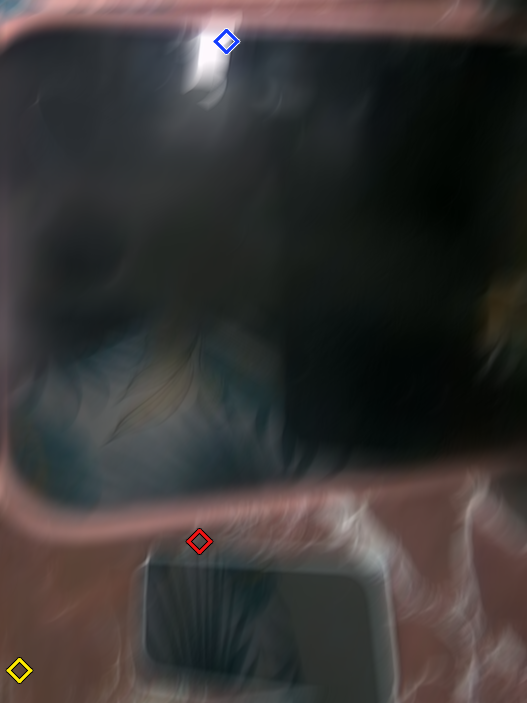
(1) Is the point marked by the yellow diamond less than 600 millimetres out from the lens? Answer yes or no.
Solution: Yes
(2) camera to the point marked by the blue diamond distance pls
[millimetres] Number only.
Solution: 75
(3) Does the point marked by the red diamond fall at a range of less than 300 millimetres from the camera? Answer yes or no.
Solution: No
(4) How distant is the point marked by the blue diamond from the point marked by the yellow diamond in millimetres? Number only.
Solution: 468
